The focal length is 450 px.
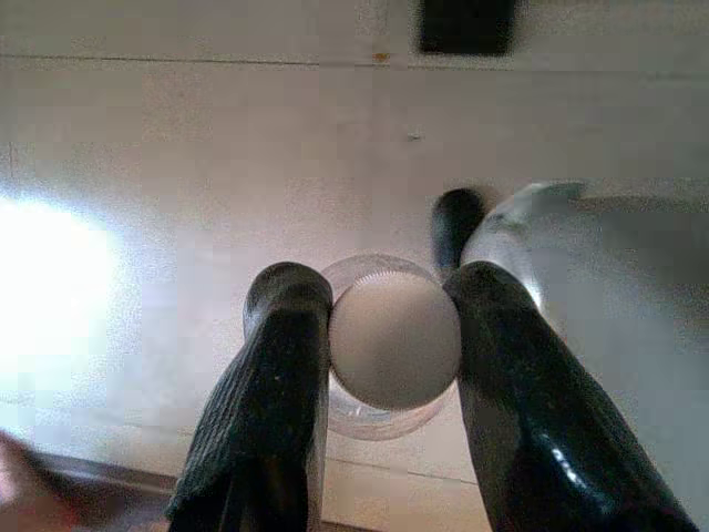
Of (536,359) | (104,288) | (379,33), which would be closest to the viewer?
(536,359)

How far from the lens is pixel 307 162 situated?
637mm

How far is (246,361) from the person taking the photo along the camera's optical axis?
0.066 meters

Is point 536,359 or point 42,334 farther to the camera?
point 42,334

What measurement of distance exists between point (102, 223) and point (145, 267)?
10.0cm

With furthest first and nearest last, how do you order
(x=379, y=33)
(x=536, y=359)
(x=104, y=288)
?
(x=104, y=288)
(x=379, y=33)
(x=536, y=359)

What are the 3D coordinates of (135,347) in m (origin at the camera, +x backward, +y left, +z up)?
(-0.744, 0.369, -0.139)

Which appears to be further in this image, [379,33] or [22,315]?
[22,315]

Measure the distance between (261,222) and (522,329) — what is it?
0.621 meters

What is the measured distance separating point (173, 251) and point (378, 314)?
678 millimetres

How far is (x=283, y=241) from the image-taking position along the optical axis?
66.3cm

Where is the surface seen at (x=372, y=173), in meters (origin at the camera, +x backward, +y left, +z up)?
(-0.622, -0.019, 0.124)

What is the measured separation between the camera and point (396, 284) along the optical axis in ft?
0.298

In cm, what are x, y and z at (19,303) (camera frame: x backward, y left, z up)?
(-78.2, 59.2, -6.9)

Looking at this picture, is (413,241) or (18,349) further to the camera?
(18,349)

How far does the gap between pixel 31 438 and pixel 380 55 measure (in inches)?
35.57

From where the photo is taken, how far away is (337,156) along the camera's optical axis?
62.8cm

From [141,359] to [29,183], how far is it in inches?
13.48

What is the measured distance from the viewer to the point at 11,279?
777mm

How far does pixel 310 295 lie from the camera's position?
8.5 cm

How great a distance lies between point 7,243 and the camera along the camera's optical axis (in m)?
0.765

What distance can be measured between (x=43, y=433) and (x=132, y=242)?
1.404 ft

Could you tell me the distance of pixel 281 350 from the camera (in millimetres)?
67
